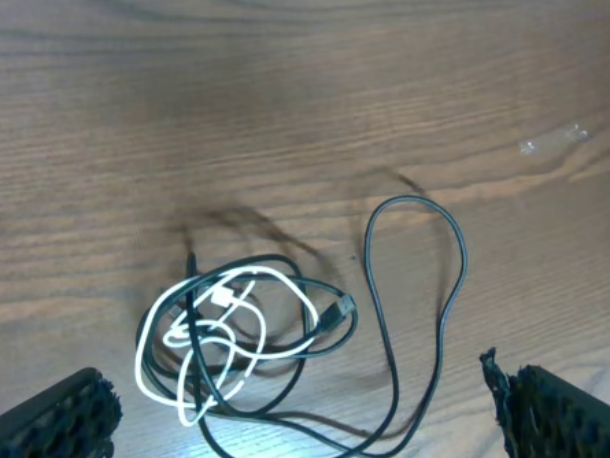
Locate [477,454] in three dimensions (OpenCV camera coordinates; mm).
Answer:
(147, 192, 371)

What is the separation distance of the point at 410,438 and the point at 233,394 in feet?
0.493

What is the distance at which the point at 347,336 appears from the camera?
34.1cm

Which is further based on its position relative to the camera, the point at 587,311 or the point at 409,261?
the point at 587,311

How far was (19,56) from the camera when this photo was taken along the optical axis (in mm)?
349

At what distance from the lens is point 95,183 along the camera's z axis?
34.5 cm

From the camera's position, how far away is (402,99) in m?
0.412

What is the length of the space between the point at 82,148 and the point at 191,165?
0.269ft

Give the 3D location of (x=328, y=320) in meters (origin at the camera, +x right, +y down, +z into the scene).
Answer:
(0.017, 0.065, 0.314)

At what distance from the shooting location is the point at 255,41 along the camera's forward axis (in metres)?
0.391

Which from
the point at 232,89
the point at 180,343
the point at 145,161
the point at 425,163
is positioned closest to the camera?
the point at 180,343

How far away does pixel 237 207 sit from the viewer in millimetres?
364

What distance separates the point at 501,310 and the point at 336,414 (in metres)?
0.175

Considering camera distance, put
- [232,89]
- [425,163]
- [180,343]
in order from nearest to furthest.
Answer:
[180,343] < [232,89] < [425,163]

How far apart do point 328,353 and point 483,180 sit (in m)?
0.217

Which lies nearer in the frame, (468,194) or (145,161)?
(145,161)

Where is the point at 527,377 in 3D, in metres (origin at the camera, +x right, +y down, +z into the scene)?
(0.044, 0.030, 0.087)

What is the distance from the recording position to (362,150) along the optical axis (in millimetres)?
395

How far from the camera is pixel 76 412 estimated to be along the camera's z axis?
0.080m

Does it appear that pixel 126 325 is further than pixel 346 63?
No

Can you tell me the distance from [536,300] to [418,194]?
14.9cm

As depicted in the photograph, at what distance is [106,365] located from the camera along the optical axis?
32.5 cm

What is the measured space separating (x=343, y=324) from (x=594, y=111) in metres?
0.347
